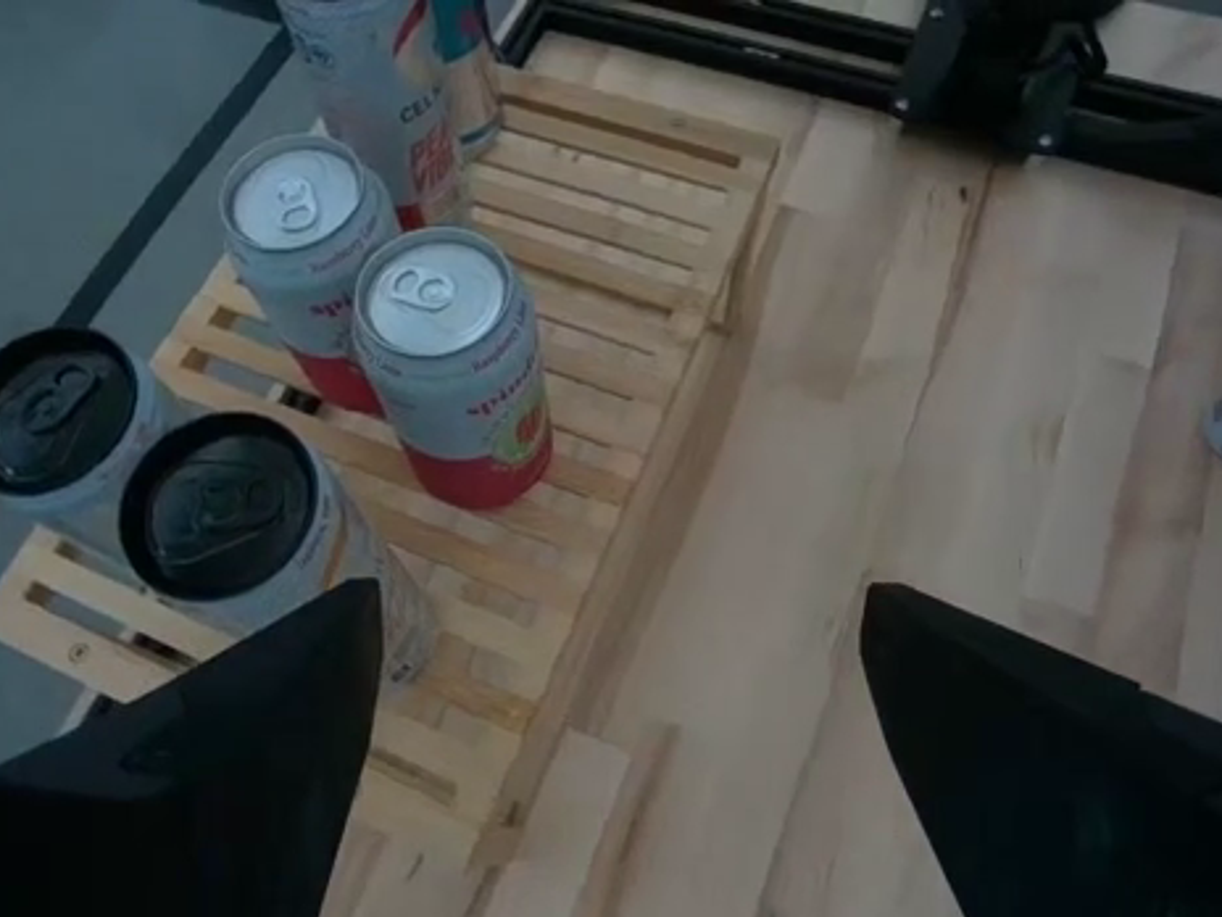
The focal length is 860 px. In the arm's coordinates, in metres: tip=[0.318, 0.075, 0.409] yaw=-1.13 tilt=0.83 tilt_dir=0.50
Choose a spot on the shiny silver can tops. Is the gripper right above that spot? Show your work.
Shiny silver can tops: pixel (430, 291)
Going straight down, the gripper lands at: (629, 855)
Offset right in the image ≈ -0.063 m
Offset up in the image ≈ 0.157 m
Image right, in the arm's axes = (cos(yaw), sin(yaw)) = (cos(-1.13), sin(-1.13)) = (0.427, -0.904)
Image up, in the arm's axes = (-sin(yaw), cos(yaw)) = (0.904, 0.427)
Move = offset right × image right + offset up × image up = -0.063 × (0.427, -0.904) + 0.157 × (0.904, 0.427) = (0.115, 0.124) m
Target = tip + move = (0.318, 0.075) + (0.115, 0.124) = (0.433, 0.199) m
Length of the move = √(0.115² + 0.124²) = 0.169 m
Lined up (within 0.02 m)? 0.169 ≥ 0.02, so no
